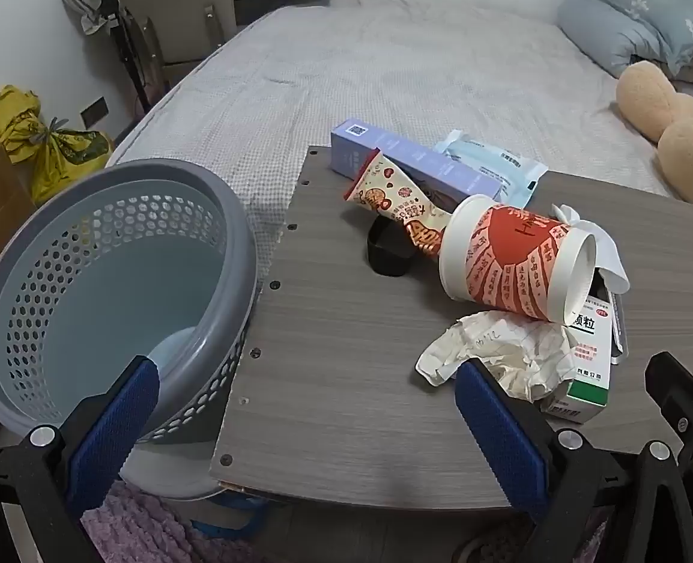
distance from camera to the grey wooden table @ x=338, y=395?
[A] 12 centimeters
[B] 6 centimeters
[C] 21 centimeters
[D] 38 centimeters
[C] 21 centimeters
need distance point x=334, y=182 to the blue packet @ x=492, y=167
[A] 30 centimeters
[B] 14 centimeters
[B] 14 centimeters
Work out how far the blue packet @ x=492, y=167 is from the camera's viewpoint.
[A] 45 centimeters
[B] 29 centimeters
[B] 29 centimeters
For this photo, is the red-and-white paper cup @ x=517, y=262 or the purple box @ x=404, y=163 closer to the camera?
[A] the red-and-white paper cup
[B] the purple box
[A] the red-and-white paper cup
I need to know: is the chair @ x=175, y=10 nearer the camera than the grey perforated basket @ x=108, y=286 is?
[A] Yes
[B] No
[B] No
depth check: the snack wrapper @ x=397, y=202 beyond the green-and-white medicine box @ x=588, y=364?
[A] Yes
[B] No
[A] Yes
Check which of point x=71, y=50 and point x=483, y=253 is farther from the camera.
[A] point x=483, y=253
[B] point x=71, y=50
[B] point x=71, y=50
